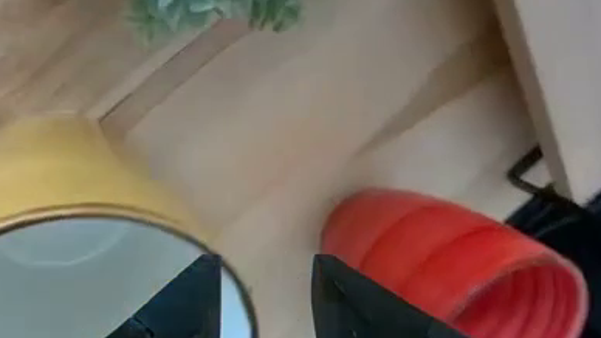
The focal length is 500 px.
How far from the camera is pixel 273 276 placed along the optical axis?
283mm

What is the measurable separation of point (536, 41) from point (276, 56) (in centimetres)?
11.6

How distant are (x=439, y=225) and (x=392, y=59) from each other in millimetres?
90

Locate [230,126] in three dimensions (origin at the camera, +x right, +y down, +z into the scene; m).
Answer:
(-0.034, -0.020, 0.235)

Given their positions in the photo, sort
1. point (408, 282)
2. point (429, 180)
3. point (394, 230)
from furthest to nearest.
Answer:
point (429, 180)
point (394, 230)
point (408, 282)

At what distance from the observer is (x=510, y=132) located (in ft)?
1.06

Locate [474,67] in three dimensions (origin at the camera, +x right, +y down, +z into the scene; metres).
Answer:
(0.093, -0.055, 0.291)

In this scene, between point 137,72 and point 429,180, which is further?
point 429,180

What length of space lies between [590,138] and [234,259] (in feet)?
0.65

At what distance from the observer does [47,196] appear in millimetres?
107

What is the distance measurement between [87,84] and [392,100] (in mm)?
154

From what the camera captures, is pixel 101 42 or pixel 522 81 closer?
pixel 101 42

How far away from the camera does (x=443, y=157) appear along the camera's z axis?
30.7 cm

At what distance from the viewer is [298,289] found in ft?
0.97

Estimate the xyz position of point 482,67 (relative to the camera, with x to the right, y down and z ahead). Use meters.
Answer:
(0.098, -0.055, 0.294)

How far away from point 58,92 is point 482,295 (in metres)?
0.22

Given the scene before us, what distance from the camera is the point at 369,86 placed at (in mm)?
264

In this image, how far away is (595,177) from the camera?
0.992 feet

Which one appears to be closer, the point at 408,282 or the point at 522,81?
the point at 408,282

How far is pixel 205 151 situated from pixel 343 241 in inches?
3.28

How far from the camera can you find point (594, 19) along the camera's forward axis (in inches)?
9.98

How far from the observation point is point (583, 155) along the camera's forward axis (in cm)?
29.0

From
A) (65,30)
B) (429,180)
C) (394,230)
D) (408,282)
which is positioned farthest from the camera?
(429,180)
